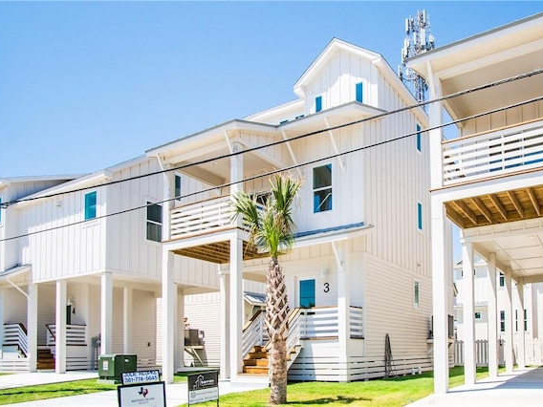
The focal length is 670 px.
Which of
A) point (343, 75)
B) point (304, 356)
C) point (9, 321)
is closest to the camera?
point (304, 356)

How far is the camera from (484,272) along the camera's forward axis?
145 ft

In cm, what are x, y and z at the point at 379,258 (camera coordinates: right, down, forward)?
(362, 185, 2252)

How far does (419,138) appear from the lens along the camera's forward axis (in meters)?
28.1

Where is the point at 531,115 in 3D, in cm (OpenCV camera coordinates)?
(726, -247, 1871)

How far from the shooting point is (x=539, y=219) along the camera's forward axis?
16588mm

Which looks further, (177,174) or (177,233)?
(177,174)

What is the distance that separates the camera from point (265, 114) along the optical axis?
30.8 metres

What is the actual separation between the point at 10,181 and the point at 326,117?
16333 millimetres

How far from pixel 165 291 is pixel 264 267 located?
3.71 m

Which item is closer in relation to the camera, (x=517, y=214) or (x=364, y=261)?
(x=517, y=214)

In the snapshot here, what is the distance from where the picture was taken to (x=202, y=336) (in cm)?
3662

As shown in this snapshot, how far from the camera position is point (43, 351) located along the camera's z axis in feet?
99.7

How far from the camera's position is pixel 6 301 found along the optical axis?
31.4 m

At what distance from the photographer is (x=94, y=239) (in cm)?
2669

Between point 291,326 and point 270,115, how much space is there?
489 inches

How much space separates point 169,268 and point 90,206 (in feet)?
20.8

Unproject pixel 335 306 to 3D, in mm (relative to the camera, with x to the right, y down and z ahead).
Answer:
(1987, 3212, 20894)

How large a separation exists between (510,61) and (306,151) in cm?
902

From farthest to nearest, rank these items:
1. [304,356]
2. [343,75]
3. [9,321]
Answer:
[9,321] → [343,75] → [304,356]

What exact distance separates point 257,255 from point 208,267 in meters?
7.72

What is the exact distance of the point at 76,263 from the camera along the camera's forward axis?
27.3m
